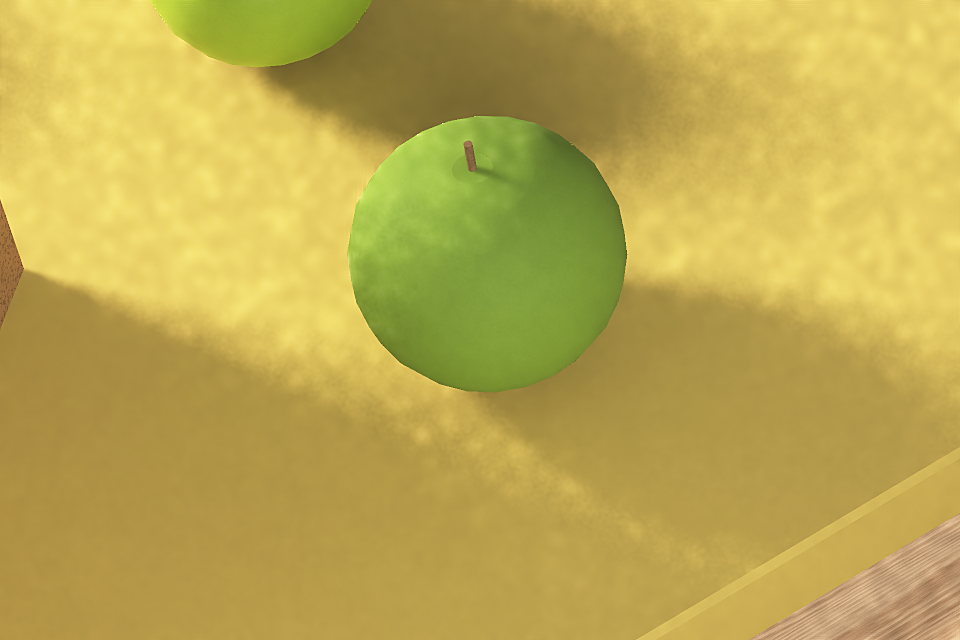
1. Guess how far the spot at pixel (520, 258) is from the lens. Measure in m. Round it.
0.93m
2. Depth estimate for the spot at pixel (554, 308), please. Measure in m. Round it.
0.93m
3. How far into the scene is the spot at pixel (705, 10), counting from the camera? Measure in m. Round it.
1.07m
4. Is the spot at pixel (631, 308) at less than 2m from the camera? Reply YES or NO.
YES
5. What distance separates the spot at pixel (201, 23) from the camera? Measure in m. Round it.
1.04m
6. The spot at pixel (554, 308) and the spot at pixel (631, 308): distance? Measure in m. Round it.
0.06m
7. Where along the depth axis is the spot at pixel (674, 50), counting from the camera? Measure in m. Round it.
1.06m
